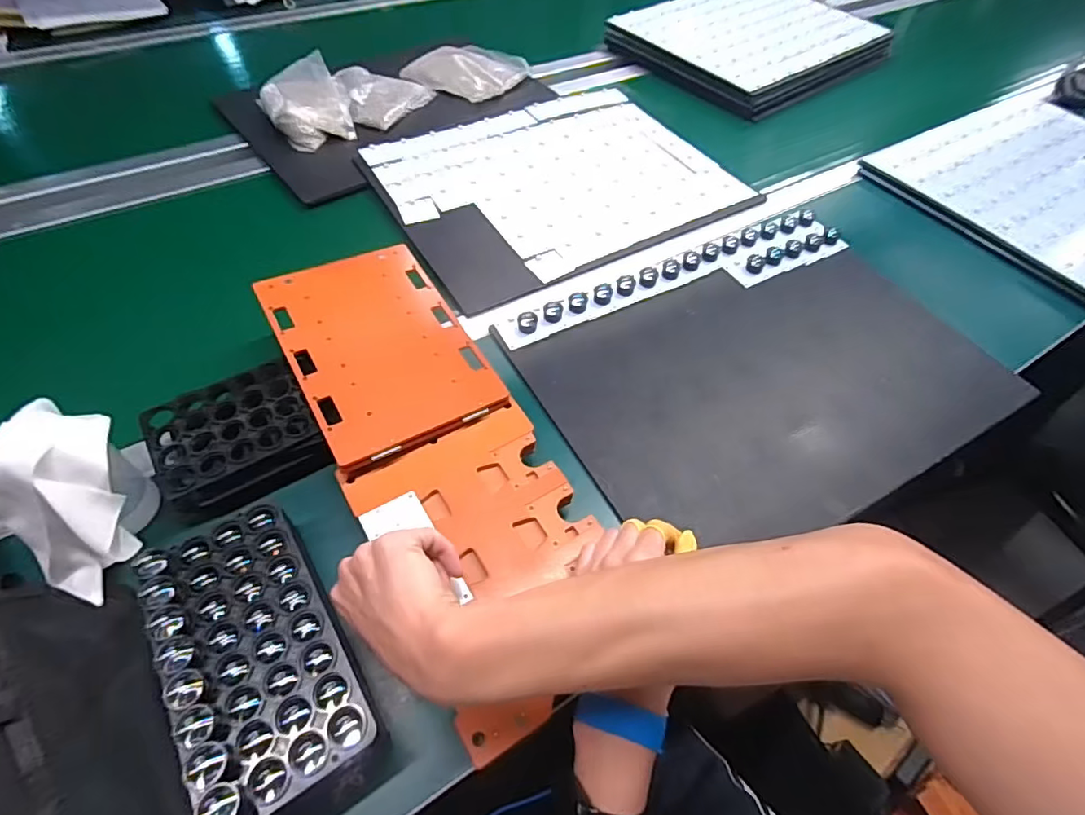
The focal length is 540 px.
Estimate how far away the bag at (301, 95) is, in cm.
82.5
